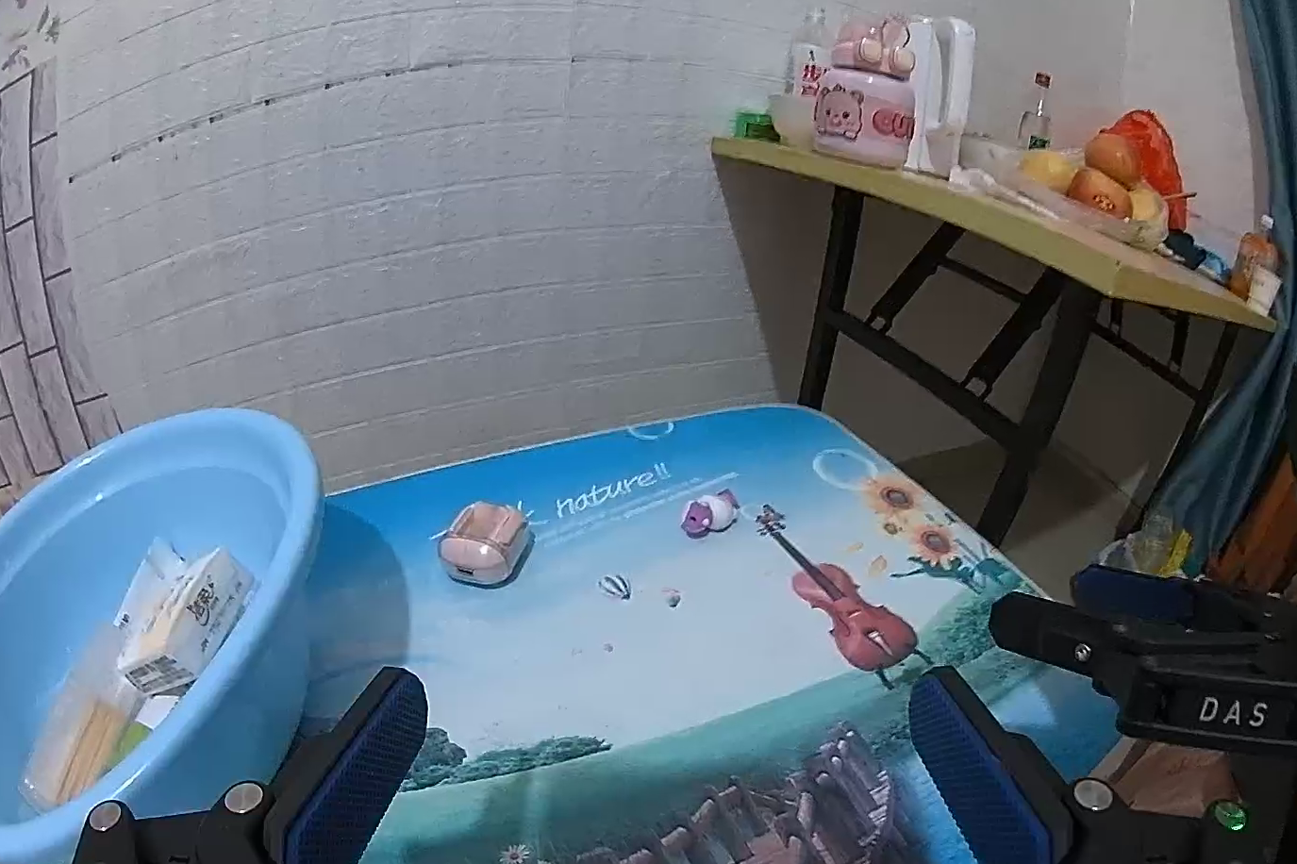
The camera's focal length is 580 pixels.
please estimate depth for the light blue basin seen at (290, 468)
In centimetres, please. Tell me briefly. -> About 20.1 cm from the camera.
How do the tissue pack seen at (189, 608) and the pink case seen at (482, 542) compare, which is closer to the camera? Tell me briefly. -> The tissue pack is closer to the camera.
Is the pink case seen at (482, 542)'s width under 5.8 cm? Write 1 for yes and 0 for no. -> 1
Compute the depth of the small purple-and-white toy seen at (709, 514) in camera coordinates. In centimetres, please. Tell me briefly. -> Estimated at 32.1 cm.
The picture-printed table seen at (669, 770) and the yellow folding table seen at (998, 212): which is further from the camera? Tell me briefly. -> The yellow folding table.
